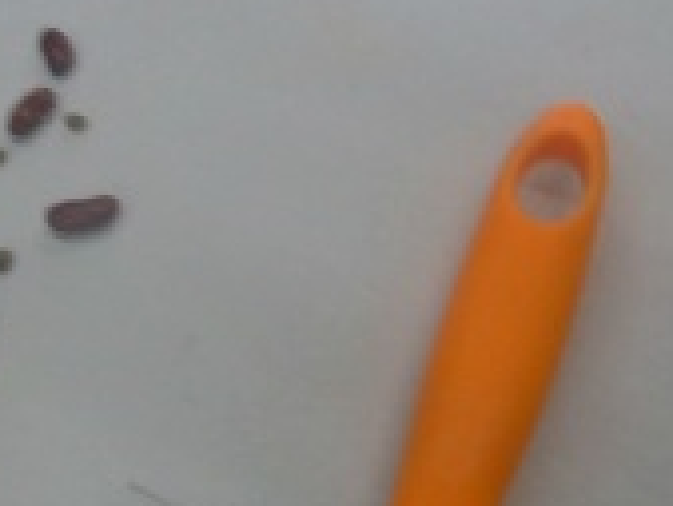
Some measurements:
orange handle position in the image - (495, 364)
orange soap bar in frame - no
